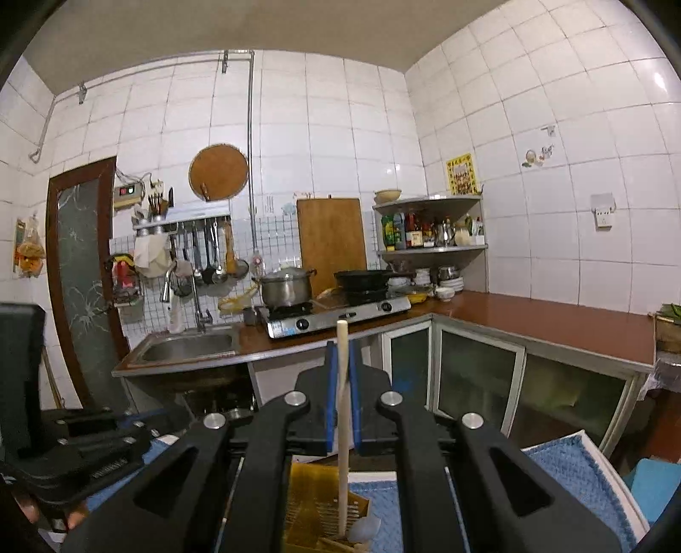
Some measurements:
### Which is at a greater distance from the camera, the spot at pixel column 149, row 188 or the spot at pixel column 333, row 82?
spot at pixel column 333, row 82

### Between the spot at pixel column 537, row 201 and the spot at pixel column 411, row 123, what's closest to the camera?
spot at pixel column 537, row 201

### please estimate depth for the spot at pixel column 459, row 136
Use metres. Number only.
1.53

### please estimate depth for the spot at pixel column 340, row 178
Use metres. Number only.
1.67

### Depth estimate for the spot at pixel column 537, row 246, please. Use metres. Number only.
1.18

